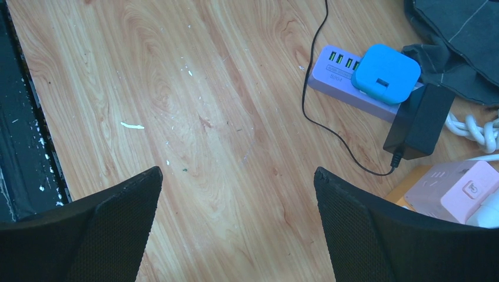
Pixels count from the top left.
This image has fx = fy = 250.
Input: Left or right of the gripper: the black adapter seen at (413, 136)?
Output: right
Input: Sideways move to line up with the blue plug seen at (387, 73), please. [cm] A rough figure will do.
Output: 17 centimetres right
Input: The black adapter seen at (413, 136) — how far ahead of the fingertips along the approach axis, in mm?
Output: roughly 83 millimetres
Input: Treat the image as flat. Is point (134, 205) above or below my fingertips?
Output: below
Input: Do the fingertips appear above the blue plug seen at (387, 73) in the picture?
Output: no
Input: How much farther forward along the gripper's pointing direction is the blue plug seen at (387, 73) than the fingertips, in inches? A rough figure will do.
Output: roughly 6 inches
